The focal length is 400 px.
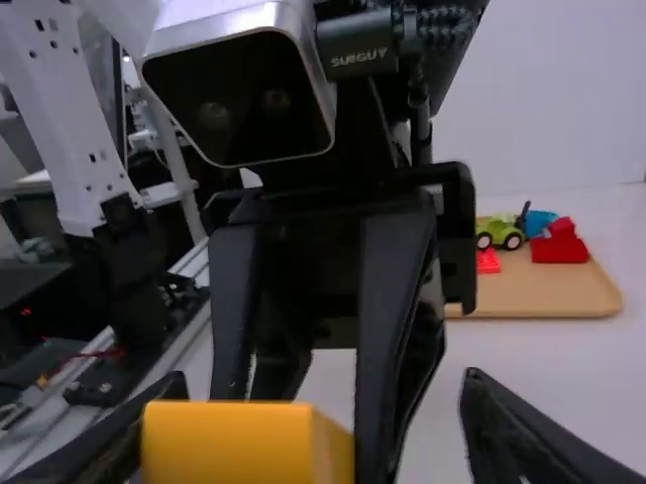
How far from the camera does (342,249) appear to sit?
13.8cm

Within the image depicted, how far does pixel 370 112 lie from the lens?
0.394 ft

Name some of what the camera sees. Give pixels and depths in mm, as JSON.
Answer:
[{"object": "brick", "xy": [237, 443], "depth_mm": 67}]

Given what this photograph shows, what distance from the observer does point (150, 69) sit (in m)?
0.095

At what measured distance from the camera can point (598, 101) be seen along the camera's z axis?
26.73 inches

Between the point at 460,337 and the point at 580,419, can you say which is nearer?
the point at 580,419

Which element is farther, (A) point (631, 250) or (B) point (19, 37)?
(A) point (631, 250)

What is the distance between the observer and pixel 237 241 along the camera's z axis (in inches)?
5.17

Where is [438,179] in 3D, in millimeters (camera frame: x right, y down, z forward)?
(39, -23, 136)

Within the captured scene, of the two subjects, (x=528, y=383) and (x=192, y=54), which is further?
(x=528, y=383)

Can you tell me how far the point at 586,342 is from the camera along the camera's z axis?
15.75 inches

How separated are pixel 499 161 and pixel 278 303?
2.413ft

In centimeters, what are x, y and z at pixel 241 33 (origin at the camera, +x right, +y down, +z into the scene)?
(-1.8, -4.7, 8.7)

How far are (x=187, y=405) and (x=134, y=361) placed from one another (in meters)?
0.406

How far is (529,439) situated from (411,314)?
1.90 inches

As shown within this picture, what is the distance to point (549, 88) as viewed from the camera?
68.5 centimetres

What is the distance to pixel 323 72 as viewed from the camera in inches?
3.95

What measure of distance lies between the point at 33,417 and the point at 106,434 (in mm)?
459
